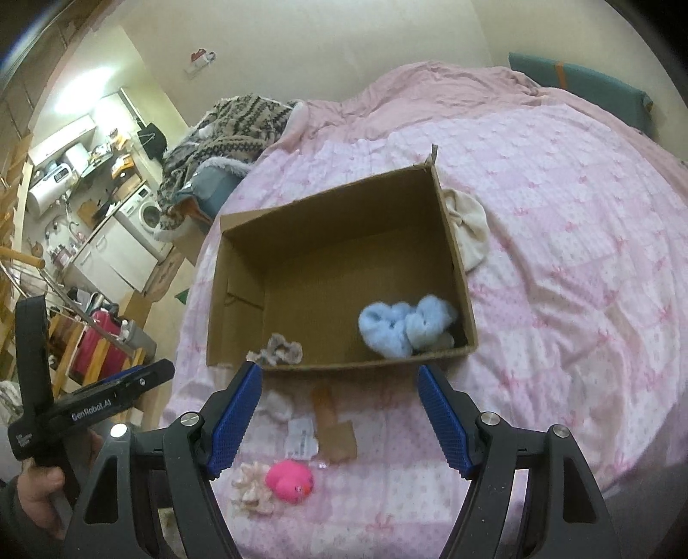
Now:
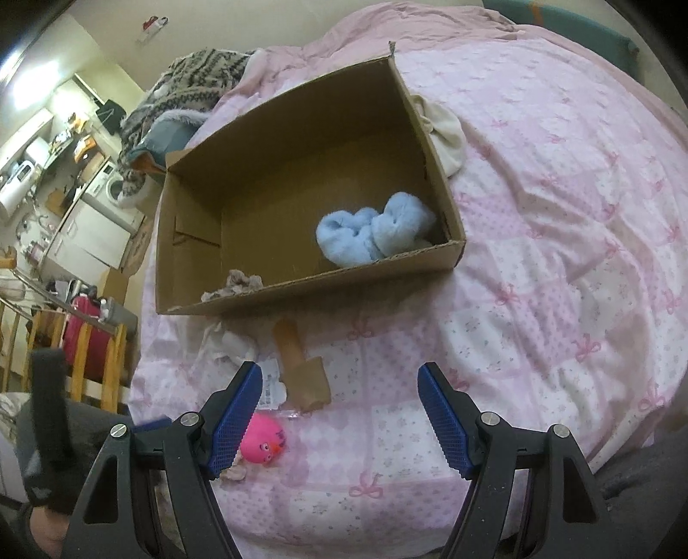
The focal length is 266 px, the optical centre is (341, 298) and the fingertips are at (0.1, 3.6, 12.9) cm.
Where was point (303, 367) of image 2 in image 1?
[335, 428]
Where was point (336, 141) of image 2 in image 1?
[377, 230]
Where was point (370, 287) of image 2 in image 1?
[396, 366]
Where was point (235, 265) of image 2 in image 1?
[277, 329]
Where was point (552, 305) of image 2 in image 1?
[545, 388]
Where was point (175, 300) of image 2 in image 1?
[222, 355]
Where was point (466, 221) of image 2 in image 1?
[482, 313]
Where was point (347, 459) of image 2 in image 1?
[366, 503]
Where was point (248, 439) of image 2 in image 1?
[280, 481]
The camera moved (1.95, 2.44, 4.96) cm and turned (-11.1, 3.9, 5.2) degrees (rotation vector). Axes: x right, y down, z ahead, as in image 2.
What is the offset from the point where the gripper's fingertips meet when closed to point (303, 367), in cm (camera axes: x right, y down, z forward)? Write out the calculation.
Same point in image 1: (335, 428)
Lens distortion: too large to triangulate
Depth ~ 22.4 cm
Right of the camera ~ -3.3 cm
Down from the camera ~ 6.1 cm
From the fingertips = (right, down, depth) - fingertips = (-3.3, 6.1, 22.4) - (0.1, 3.6, 12.9) = (-3.4, 2.5, 9.5) cm
Between the fingers? no
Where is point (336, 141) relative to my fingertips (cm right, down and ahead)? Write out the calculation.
Same point in image 1: (377, 230)
Lens distortion: too large to triangulate
Depth ~ 27.0 cm
Right of the camera ~ -0.6 cm
Down from the camera ~ -18.2 cm
From the fingertips = (right, down, depth) - fingertips = (-0.6, -18.2, 27.0) - (0.1, 3.6, 12.9) = (-0.7, -21.8, 14.1) cm
Between the fingers? no
